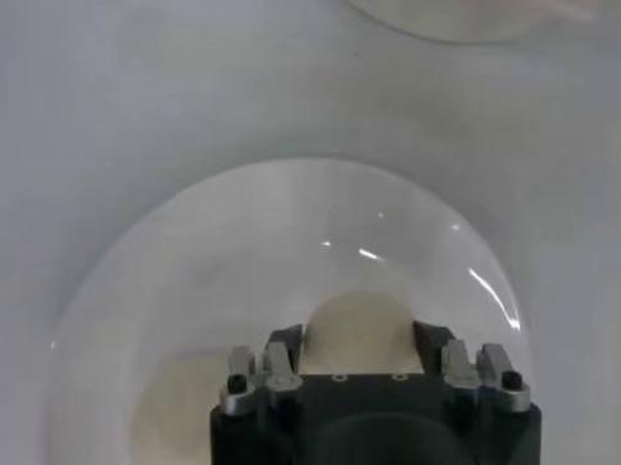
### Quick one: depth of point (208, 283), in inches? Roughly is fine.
Close to 11 inches.

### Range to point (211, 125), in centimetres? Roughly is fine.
The camera is 27 centimetres from point (211, 125).

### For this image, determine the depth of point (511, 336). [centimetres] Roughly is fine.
Point (511, 336) sits about 29 centimetres away.

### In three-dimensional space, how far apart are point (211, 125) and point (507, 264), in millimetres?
Straight line: 232 millimetres.

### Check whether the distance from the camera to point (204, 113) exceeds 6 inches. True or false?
true

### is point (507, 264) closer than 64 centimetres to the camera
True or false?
true

